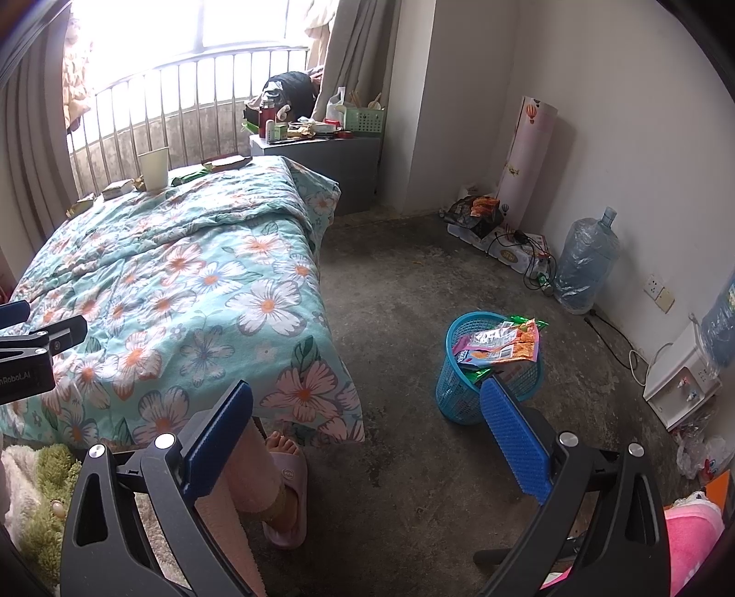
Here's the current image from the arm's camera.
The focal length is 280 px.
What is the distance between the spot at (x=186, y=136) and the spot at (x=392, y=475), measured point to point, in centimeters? 259.7
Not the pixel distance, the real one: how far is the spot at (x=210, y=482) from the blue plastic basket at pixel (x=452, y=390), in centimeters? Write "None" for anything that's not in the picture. 62.8
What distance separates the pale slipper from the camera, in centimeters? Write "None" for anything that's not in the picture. 50.2
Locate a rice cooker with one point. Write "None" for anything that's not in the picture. None
